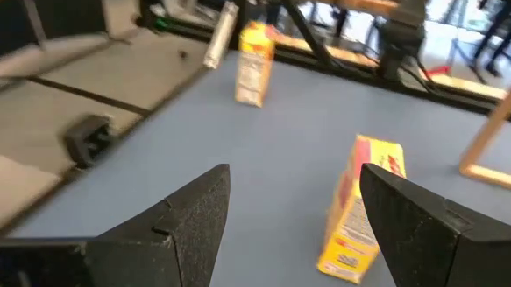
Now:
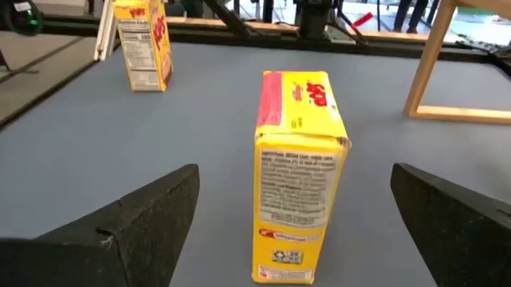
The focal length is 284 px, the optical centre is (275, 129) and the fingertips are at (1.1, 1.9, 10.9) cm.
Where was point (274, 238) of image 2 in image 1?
[344, 246]
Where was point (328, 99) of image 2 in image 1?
[400, 169]
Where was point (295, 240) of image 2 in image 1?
[357, 251]
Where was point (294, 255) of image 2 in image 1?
[353, 260]
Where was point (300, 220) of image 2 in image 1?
[363, 240]
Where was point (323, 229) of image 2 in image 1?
[376, 249]
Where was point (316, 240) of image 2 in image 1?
[370, 255]
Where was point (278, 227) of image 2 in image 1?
[349, 240]
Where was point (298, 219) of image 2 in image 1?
[363, 239]
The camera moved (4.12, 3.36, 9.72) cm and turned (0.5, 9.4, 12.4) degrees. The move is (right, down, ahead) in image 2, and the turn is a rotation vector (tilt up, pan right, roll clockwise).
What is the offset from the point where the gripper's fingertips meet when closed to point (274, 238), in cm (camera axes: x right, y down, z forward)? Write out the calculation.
Same point in image 1: (344, 246)
Lens distortion: small
With the camera's turn undone = (344, 246) rotated by (-0.5, -9.4, -12.4) degrees = (319, 233)
Parallax in x = 319 - 274 = 45 px
Pixels from centre = 319 - 275 = 44 px
Depth = (focal length × move right - pixels from centre × move ahead) / parallax = (284 × 4.12 - 44 × 9.72) / 45 = (1170.08 - 427.68) / 45 = 742.4 / 45 = 16.5 cm
Right of the camera = (x - centre x) × depth / focal length = (274 - 275) × 16.5 / 284 = -0.1 cm
Down from the camera = (y - centre y) × depth / focal length = (238 - 129) × 16.5 / 284 = 6.3 cm
From the fingertips = (right, down, depth) - fingertips = (-0.1, 6.3, 16.5) - (1.1, 1.9, 10.9) = (-1.2, 4.4, 5.6) cm
Is that point where the fingertips would close? no
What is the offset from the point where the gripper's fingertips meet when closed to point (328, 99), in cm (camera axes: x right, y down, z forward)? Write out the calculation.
Same point in image 1: (400, 169)
Lens distortion: small
With the camera's turn undone = (400, 169) rotated by (-0.5, -9.4, -12.4) degrees = (354, 148)
Parallax in y = 148 - 99 = 49 px
Pixels from centre = 148 - 129 = 19 px
Depth = (focal length × move down - pixels from centre × move ahead) / parallax = (284 × 3.36 - 19 × 9.72) / 49 = (954.24 - 184.68) / 49 = 769.56 / 49 = 15.7 cm
Right of the camera = (x - centre x) × depth / focal length = (328 - 275) × 15.7 / 284 = 2.9 cm
Down from the camera = (y - centre y) × depth / focal length = (99 - 129) × 15.7 / 284 = -1.7 cm
From the fingertips = (right, down, depth) - fingertips = (2.9, -1.7, 15.7) - (1.1, 1.9, 10.9) = (1.8, -3.6, 4.8) cm
Is that point where the fingertips would close? no
